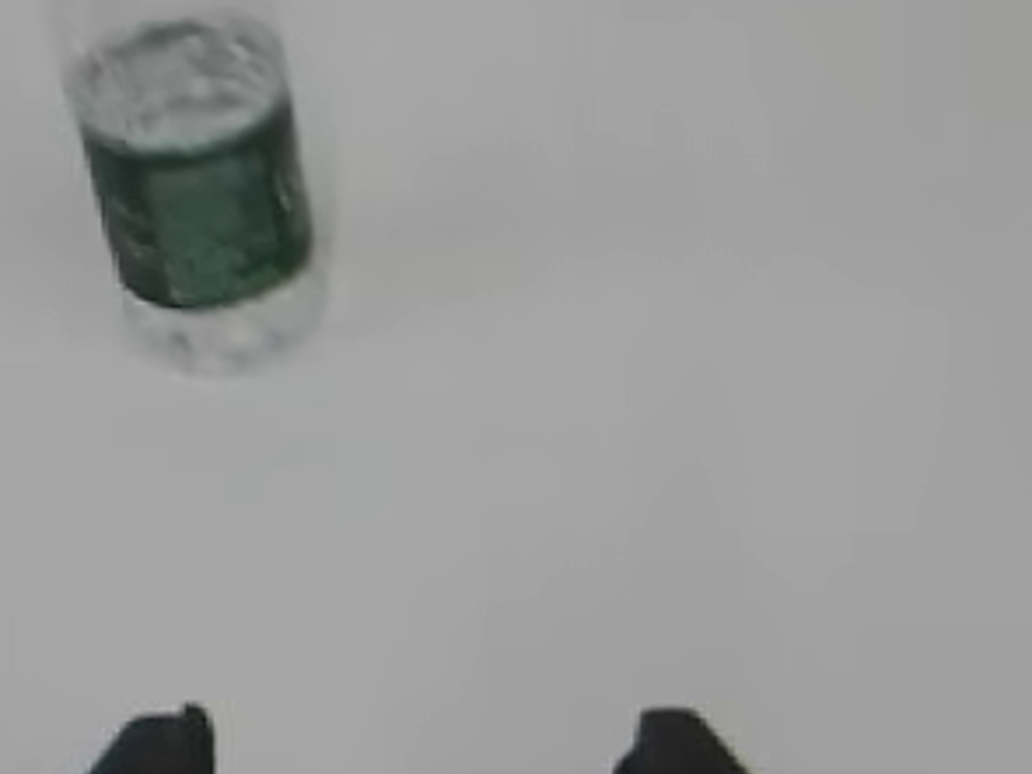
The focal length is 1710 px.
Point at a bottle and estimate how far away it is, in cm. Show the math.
Location: (176, 75)
Opposite edges: (64, 70), (271, 19)
Apparent span = sqrt((271 - 64)**2 + (70 - 19)**2) = 213 px
True span ~ 5.5 cm
Depth = focal length * true span / apparent span = 1710 * 5.5 / 213 = 44.2 cm
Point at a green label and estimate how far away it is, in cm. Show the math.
Location: (208, 222)
Opposite edges: (105, 228), (302, 196)
Apparent span = sqrt((302 - 105)**2 + (228 - 196)**2) = 200 px
True span ~ 5.4 cm
Depth = focal length * true span / apparent span = 1710 * 5.4 / 200 = 46.2 cm
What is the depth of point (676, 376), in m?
0.488
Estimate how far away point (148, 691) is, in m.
0.427
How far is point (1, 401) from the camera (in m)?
0.498
